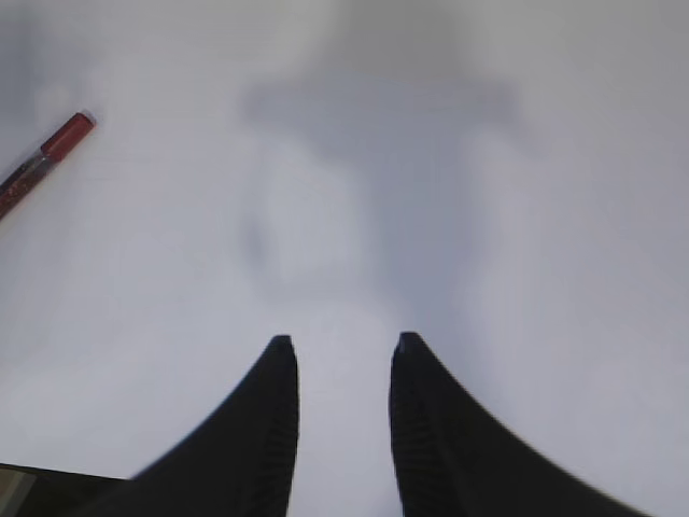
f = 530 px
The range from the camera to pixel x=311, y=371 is thirty-five centimetres.
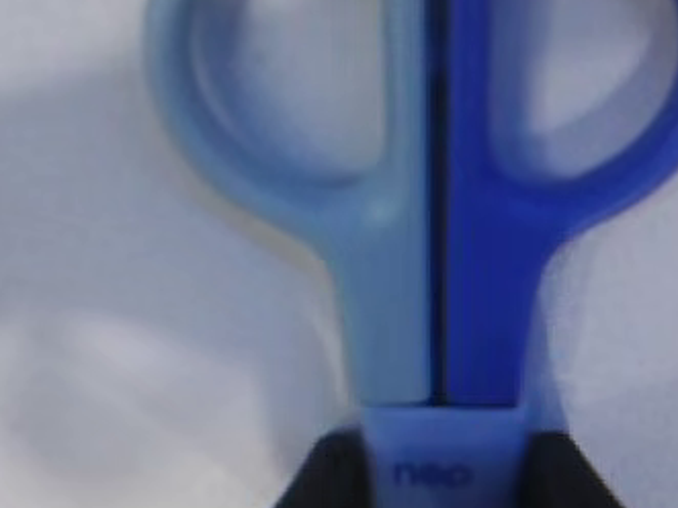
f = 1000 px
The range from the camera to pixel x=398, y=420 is ten centimetres.
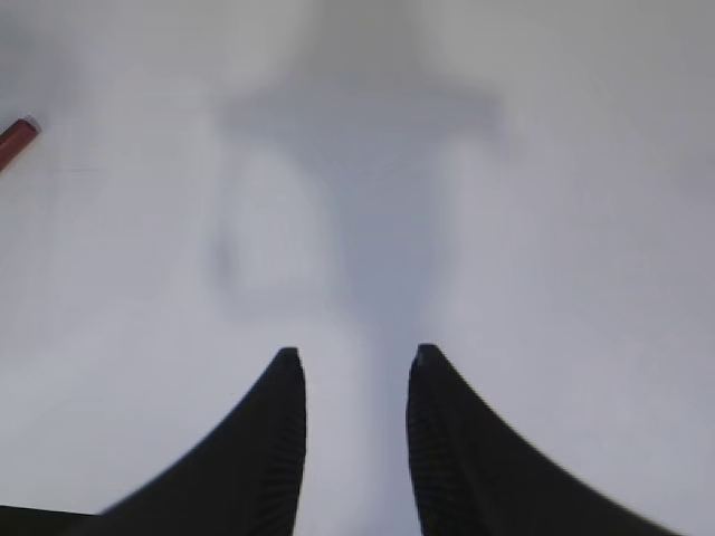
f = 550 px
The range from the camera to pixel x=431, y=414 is nine centimetres.
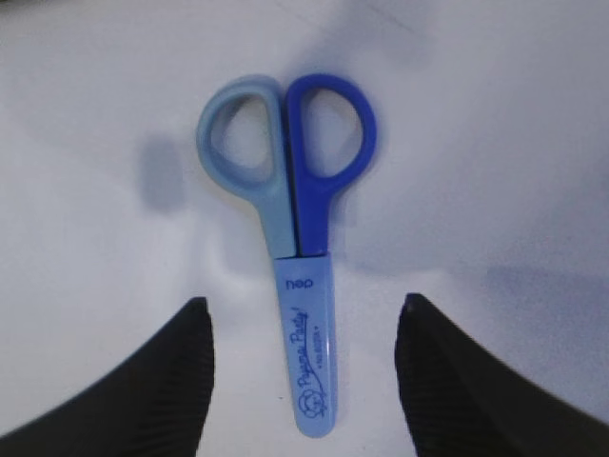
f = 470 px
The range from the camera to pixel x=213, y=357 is twelve centimetres.
